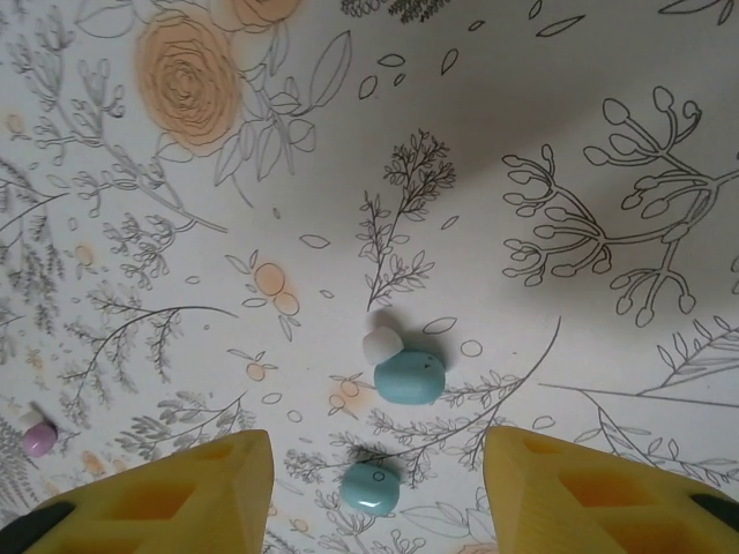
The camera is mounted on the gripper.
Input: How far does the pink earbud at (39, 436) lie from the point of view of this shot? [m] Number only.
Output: 0.253
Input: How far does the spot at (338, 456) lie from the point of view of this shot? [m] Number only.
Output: 0.172
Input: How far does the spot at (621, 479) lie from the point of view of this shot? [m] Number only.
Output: 0.069
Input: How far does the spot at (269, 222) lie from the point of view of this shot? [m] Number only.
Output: 0.142
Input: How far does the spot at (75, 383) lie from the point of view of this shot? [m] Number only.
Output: 0.232
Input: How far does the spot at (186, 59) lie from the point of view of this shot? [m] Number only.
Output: 0.131
